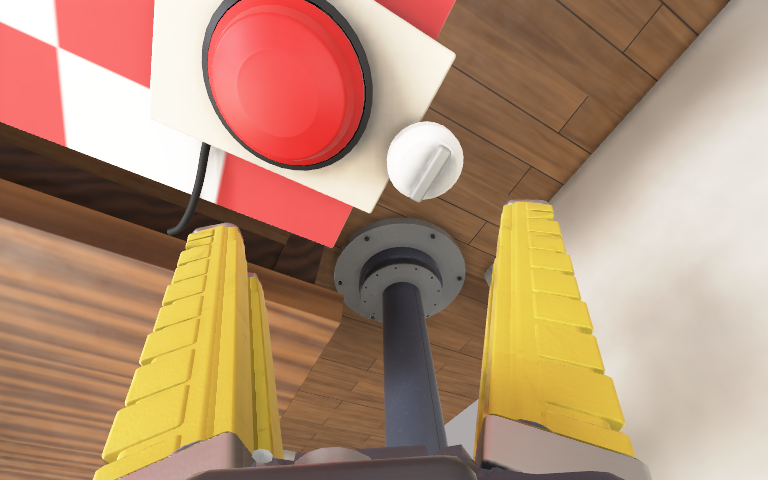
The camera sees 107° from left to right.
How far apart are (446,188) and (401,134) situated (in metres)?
0.043

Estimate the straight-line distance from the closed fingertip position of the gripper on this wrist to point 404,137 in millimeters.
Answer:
70

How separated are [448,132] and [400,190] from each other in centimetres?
4.5

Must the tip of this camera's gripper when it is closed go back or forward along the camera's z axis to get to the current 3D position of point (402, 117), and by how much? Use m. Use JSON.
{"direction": "forward", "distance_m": 0.041}

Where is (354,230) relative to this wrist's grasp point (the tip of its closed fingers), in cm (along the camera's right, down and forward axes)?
(-10.8, -4.1, 95.2)

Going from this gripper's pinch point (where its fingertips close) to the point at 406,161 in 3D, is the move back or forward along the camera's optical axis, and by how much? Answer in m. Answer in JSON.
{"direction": "forward", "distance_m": 0.024}

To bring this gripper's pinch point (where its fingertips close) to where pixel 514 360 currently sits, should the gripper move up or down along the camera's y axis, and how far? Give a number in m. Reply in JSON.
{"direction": "down", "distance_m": 0.023}

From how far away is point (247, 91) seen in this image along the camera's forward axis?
0.144 meters

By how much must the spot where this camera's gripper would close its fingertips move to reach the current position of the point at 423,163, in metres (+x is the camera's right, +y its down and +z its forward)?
(0.029, -0.050, 0.024)

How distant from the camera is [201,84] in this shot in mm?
175

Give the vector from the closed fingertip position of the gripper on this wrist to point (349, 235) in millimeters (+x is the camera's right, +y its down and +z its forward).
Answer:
(-128, -22, 964)

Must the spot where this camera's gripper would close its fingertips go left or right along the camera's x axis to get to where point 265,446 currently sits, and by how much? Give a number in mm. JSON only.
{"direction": "left", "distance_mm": 28}

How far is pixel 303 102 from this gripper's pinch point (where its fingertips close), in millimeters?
83

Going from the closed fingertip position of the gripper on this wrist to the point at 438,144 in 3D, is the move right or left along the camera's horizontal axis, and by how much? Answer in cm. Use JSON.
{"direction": "right", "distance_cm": 3.7}

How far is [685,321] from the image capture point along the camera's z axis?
0.584 m

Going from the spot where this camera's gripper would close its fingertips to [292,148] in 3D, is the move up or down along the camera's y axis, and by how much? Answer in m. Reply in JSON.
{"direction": "up", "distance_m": 0.056}

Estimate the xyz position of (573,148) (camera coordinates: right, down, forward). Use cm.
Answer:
(62.2, -30.0, 94.1)

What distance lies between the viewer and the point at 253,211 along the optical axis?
0.864 feet

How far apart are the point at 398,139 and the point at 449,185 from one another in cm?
4.3

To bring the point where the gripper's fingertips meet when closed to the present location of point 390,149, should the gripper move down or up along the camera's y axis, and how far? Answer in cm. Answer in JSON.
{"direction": "up", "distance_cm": 6.0}
